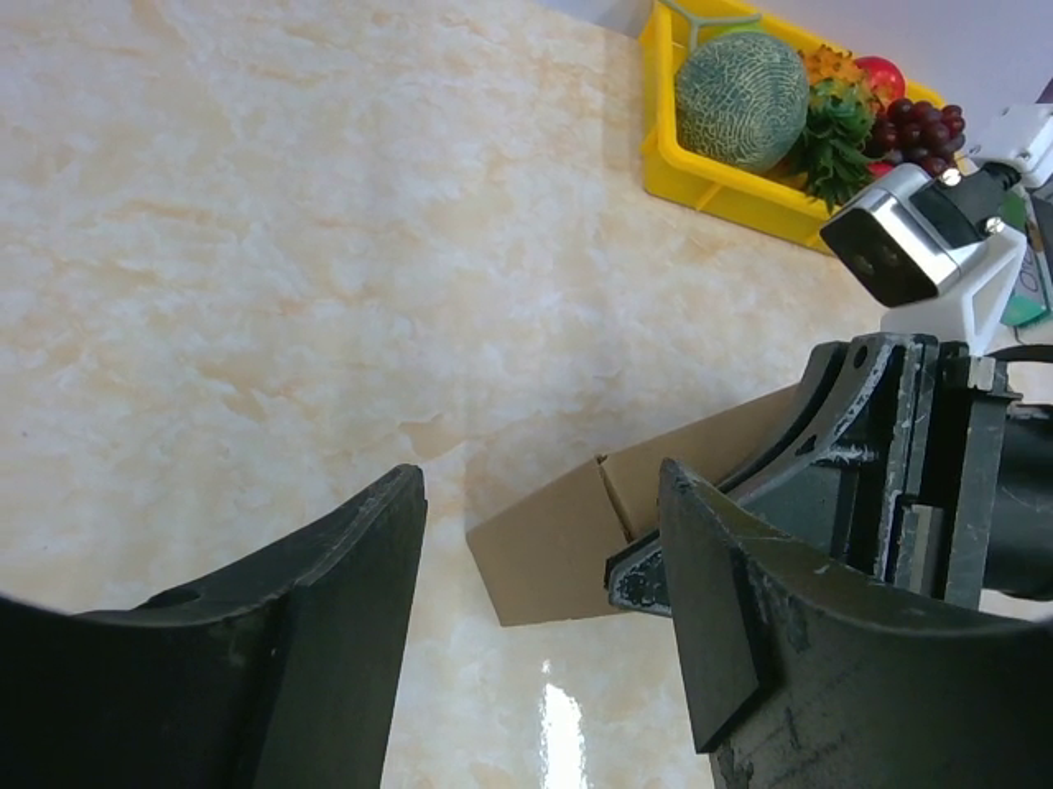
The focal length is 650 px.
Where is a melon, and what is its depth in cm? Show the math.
Location: (744, 81)
Edge pixels: (678, 74), (805, 120)
Size in pixels = √((805 − 678)² + (120 − 74)²) = 135 px
Physical size ≈ 11.4 cm
Distance from the camera = focal length × physical size ÷ size in pixels = 650 × 11.4 ÷ 135 = 54.9 cm
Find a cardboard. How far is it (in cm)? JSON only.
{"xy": [543, 551], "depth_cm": 30.9}
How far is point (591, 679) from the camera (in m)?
0.398
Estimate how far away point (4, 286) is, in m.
0.361
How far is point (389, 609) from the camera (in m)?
0.115
